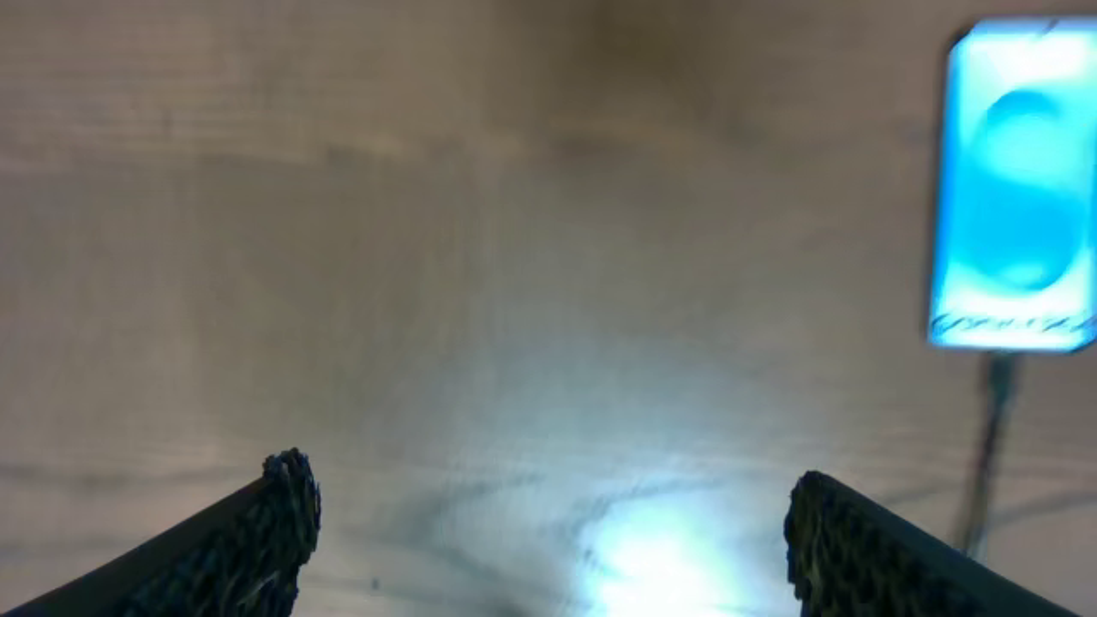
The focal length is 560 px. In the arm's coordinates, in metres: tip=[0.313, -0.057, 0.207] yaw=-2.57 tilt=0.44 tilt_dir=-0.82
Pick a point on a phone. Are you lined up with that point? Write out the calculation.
Phone: at (1015, 268)
Where the gripper would land: (581, 361)
Error right in the image ≈ 0.216 m
Error up in the image ≈ 0.053 m
Image right, in the arm's axes = (cos(yaw), sin(yaw)) = (cos(-2.57), sin(-2.57)) = (-0.841, -0.541)
Image up, in the arm's axes = (-sin(yaw), cos(yaw)) = (0.541, -0.841)
Move = error right × image right + error up × image up = 0.216 × (-0.841, -0.541) + 0.053 × (0.541, -0.841) = (-0.153, -0.161) m
Goal = tip + move = (0.313, -0.057) + (-0.153, -0.161) = (0.160, -0.218) m
Distance to move = √((-0.153)² + (-0.161)²) = 0.222 m
Lined up (within 0.02 m)? 0.222 ≥ 0.02, so no
